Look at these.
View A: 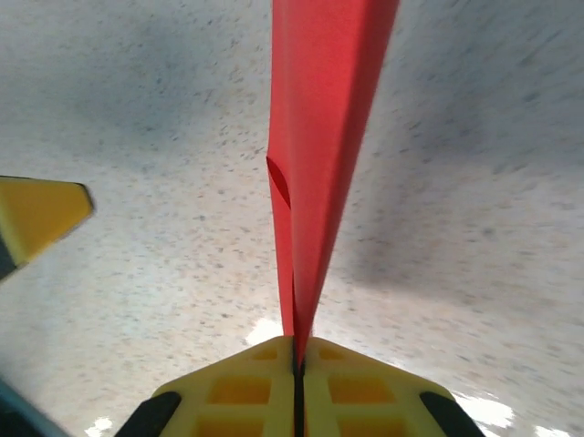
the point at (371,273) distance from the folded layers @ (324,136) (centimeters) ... 14.8
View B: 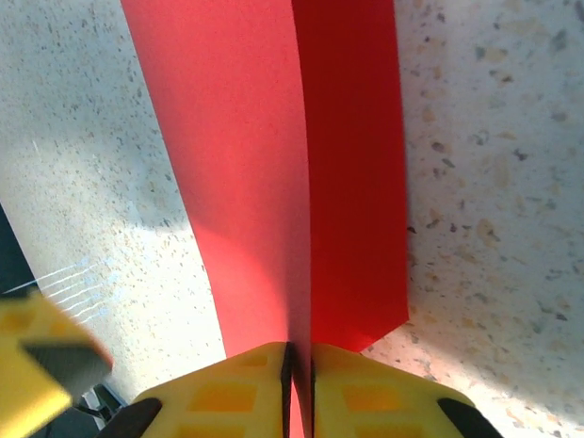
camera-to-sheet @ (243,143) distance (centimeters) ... 9.5
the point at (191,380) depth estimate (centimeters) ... 6.9
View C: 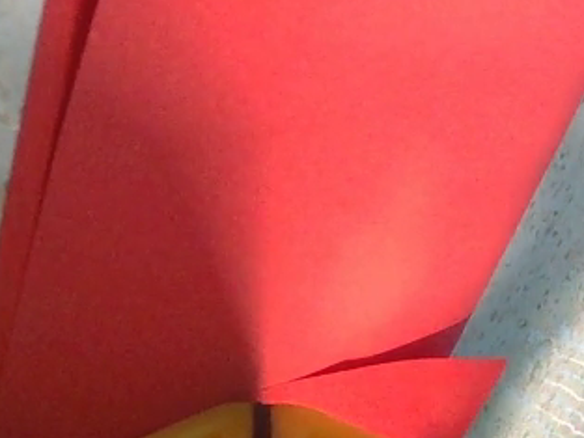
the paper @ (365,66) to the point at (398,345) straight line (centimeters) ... 5.7
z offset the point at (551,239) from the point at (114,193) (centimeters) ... 11.3
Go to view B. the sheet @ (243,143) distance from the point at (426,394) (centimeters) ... 6.9
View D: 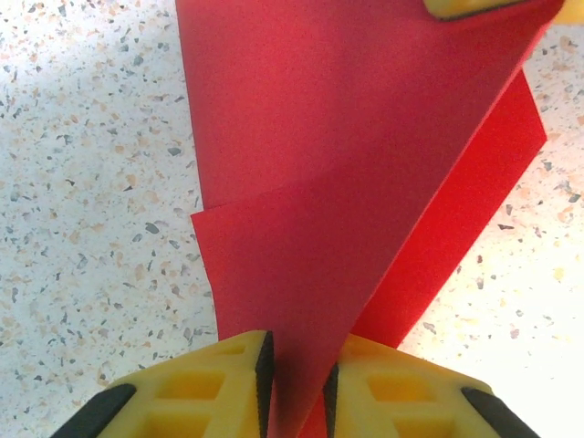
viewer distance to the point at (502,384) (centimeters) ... 10.1
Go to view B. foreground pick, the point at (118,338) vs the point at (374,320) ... point at (374,320)
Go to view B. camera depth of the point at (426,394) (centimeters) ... 6.3
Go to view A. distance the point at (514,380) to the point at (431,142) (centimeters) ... 12.9
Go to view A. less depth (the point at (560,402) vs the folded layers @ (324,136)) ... folded layers @ (324,136)
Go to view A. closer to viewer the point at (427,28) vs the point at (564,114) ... point at (564,114)
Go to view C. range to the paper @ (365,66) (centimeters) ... 8.0
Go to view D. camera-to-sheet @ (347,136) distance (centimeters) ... 9.8
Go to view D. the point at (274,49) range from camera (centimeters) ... 10.9
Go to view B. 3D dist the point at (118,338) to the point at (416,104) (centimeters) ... 34.2
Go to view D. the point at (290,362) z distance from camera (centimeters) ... 9.4
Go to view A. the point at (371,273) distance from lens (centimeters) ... 21.0
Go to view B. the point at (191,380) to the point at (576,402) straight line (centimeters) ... 7.7
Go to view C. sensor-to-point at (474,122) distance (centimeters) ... 10.9
